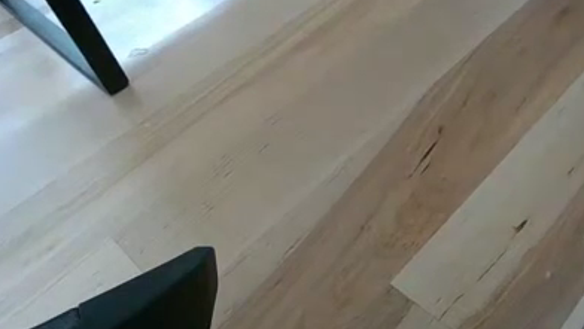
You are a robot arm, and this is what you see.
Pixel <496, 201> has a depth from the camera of 151 millimeters.
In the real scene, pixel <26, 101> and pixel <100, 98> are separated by 40 millimeters, point to point.
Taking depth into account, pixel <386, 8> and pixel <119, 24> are 146 millimeters apart.
